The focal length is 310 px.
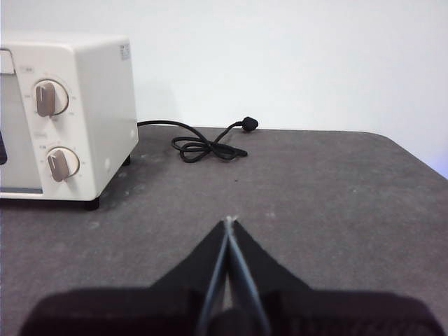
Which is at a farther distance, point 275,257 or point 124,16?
point 124,16

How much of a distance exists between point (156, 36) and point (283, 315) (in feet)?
2.332

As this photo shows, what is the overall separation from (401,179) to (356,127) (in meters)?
0.256

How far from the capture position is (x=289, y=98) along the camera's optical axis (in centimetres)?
74.8

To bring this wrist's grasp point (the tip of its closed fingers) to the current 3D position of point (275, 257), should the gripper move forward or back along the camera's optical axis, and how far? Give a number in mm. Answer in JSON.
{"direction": "forward", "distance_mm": 218}

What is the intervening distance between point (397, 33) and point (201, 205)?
581mm

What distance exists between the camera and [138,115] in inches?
29.48

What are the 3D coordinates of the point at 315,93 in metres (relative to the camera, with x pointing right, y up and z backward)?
(0.201, 0.173, -0.743)

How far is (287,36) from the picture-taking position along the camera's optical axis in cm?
68.6

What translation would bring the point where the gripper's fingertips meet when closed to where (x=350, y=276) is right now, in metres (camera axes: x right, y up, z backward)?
(0.127, -0.089, -0.198)

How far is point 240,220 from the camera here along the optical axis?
0.415m

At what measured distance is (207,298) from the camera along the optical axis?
79 millimetres

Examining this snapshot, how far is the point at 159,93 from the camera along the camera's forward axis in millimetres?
728

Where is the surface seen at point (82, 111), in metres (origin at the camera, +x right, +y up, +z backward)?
(-0.160, 0.061, -0.345)

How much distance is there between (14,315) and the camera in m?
0.268

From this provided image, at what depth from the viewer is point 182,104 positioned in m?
0.743

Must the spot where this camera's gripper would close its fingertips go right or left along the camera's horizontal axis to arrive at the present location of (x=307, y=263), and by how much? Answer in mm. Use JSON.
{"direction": "right", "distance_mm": 85}

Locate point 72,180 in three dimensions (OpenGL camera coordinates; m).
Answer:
(-0.187, -0.017, -0.375)

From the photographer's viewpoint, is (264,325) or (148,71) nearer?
(264,325)

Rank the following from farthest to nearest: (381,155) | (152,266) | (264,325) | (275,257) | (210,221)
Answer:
(381,155)
(210,221)
(275,257)
(152,266)
(264,325)

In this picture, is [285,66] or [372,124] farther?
[372,124]

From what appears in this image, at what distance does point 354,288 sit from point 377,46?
0.576 meters

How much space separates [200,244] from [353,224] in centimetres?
36.3

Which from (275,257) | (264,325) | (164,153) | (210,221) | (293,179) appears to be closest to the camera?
(264,325)

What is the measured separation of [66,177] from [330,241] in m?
0.321

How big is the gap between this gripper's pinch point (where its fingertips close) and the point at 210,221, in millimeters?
279

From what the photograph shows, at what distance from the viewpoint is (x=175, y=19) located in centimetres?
66.2
